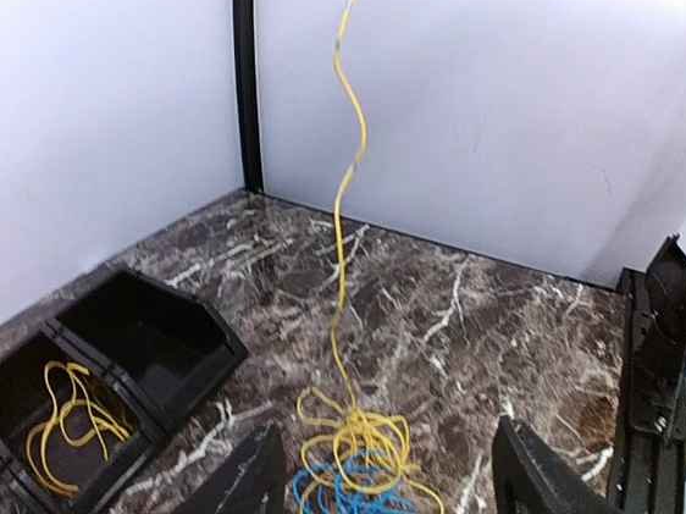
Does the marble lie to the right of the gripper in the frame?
yes
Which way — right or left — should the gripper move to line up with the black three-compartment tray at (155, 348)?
left
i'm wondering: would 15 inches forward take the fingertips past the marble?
yes
